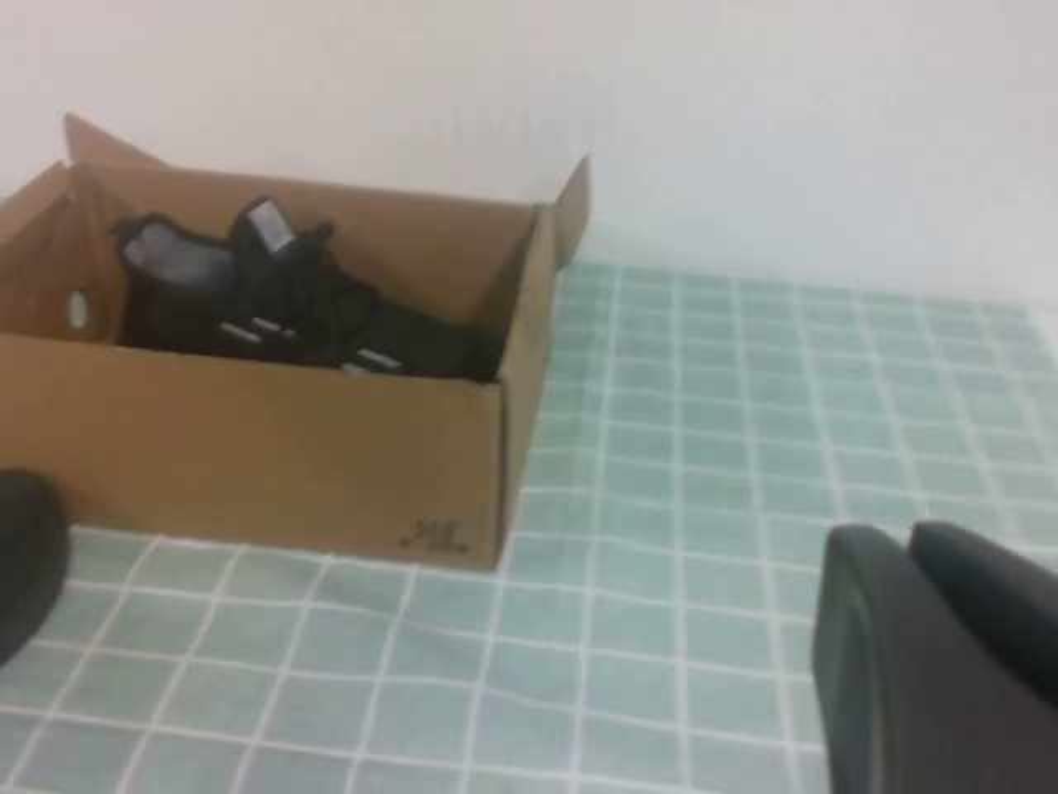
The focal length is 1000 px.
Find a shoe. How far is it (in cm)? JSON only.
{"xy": [262, 293], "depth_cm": 62.6}
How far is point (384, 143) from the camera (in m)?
0.781
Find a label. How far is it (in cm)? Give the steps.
Pixel: (266, 215)
Endpoints: (258, 205), (284, 245)
Size in pixels = √((284 − 258)² + (245 − 205)²) = 48 px
Physical size ≈ 3.0 cm
Depth = focal length × physical size ÷ size in pixels = 1000 × 3.0 ÷ 48 = 62.5 cm
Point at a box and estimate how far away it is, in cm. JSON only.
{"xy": [152, 442], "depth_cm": 49.4}
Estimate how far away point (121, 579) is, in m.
0.520
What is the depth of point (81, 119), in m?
0.805
